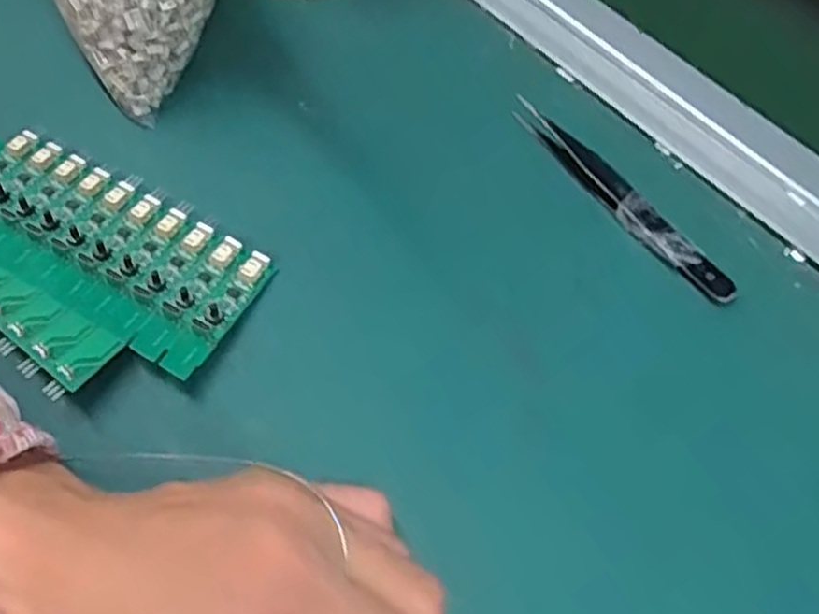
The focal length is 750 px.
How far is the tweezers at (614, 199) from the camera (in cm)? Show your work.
Opposite edges: (518, 100), (730, 302)
Actual size across the line of sight ≈ 12.0 cm
Size in the image = √((730 − 518)² + (302 − 100)²) = 293 px
Distance from the camera = focal length × actual size / size in the image = 750 × 12.0 / 293 = 30.7 cm
